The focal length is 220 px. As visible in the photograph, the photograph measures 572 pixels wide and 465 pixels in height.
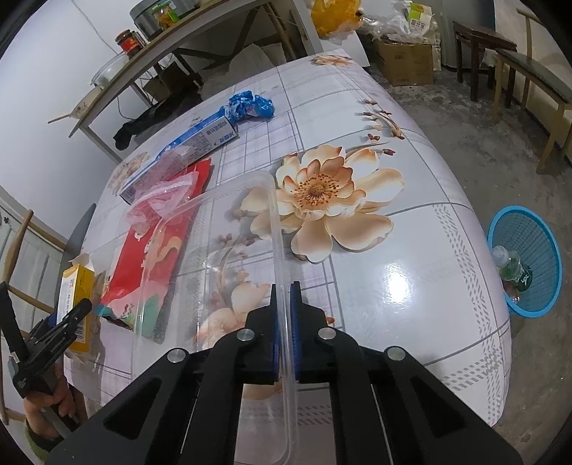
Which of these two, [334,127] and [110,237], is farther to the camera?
[110,237]

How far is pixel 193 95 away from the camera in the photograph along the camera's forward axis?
3.201 ft

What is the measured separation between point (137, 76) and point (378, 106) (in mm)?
1464

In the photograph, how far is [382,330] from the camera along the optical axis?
109 mm

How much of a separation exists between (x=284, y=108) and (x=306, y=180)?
151 millimetres

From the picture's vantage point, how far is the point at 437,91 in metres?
0.89

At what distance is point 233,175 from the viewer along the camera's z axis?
0.23 m

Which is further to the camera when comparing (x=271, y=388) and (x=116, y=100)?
(x=116, y=100)

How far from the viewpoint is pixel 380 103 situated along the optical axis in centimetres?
22.1

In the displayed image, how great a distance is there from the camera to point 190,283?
17.4 centimetres

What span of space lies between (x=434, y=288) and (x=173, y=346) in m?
0.19

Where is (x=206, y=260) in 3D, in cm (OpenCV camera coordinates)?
(-6.6, 2.3, 18.0)

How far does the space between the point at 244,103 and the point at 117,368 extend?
0.37 meters

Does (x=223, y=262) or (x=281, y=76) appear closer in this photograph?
(x=223, y=262)

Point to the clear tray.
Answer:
[213,229]

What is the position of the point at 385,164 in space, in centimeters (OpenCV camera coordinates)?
(8.1, -5.6, 16.4)

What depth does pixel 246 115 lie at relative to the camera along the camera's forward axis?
0.946 ft

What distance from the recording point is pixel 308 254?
0.499 feet
